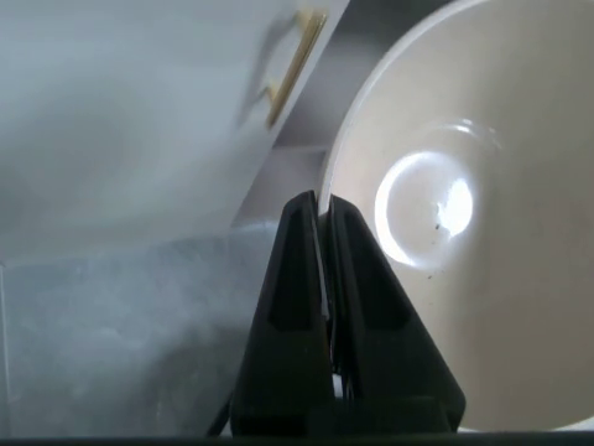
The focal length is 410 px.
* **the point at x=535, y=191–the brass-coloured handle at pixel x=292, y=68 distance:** 0.24 metres
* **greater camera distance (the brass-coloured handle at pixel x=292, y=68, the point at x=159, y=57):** the brass-coloured handle at pixel x=292, y=68
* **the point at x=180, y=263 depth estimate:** 0.85 metres
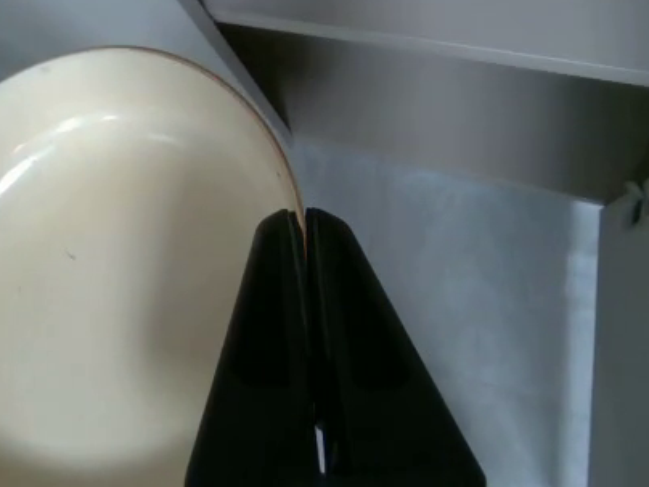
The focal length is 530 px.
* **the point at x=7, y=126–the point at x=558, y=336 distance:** 0.73 metres
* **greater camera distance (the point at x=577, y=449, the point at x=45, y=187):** the point at x=577, y=449
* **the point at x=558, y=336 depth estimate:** 0.74 metres
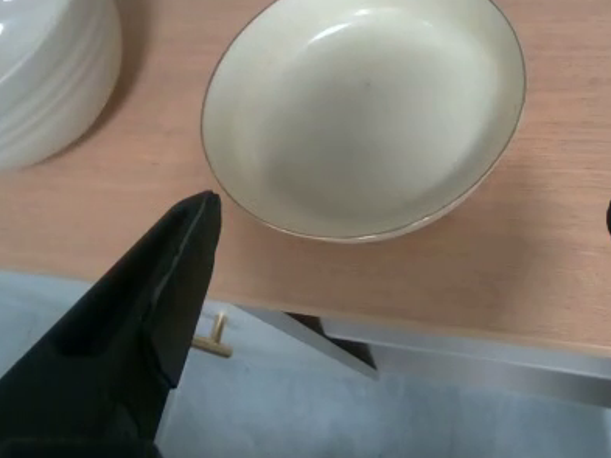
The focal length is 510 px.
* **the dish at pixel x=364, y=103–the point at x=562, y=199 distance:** 0.10 metres
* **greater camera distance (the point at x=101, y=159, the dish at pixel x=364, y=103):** the point at x=101, y=159
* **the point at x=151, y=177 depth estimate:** 0.28 metres
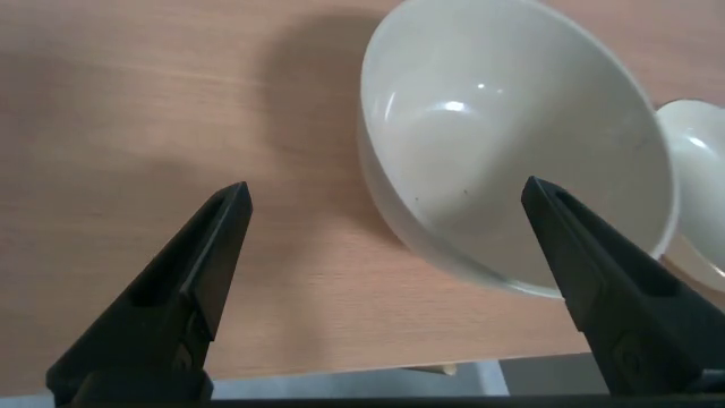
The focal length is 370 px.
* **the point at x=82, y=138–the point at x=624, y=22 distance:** 0.38 metres
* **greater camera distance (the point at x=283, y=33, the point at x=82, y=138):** the point at x=283, y=33
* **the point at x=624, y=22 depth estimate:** 0.29 metres
